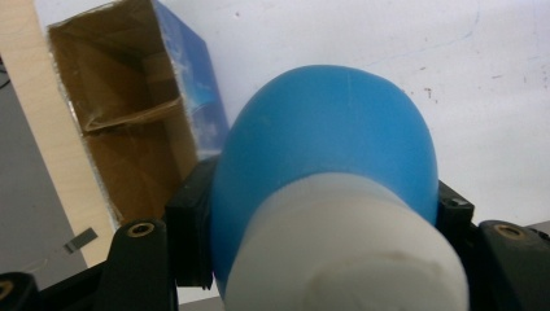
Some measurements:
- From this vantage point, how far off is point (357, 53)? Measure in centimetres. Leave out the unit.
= 39.8
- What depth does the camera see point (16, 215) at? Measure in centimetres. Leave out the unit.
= 114.6
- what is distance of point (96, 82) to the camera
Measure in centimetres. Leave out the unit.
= 29.2
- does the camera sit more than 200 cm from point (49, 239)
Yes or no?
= No.
